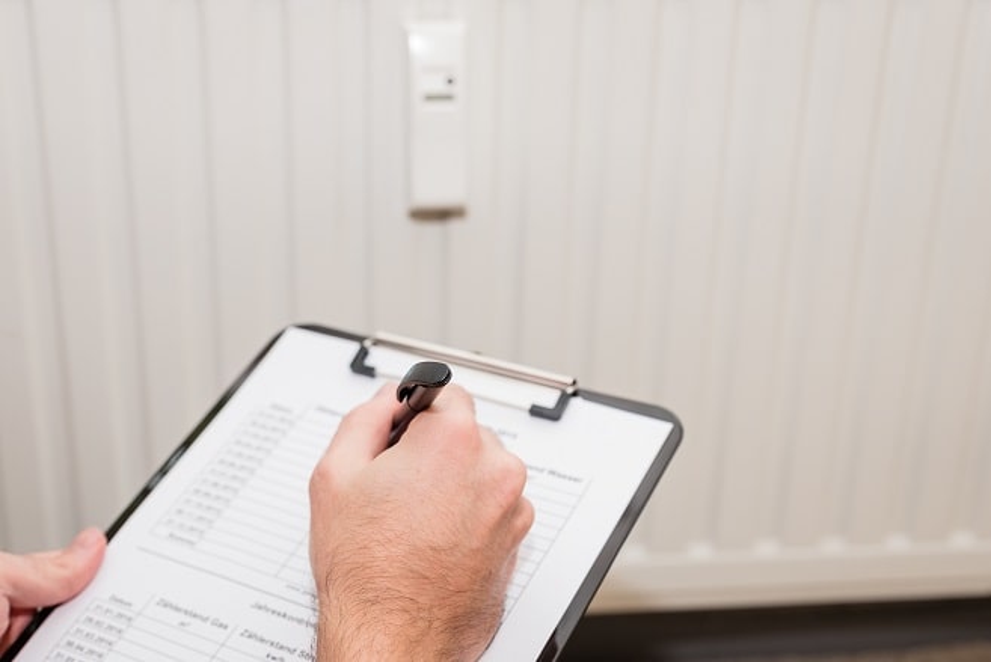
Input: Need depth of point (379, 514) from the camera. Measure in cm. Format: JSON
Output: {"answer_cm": 88.9}
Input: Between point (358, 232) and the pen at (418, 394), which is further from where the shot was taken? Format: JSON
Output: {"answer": "point (358, 232)"}
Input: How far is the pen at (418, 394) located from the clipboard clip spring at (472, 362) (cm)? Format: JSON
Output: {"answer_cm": 9.3}
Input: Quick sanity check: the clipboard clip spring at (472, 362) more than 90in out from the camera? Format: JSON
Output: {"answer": false}
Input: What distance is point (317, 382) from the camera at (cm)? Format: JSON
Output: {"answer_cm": 101.9}
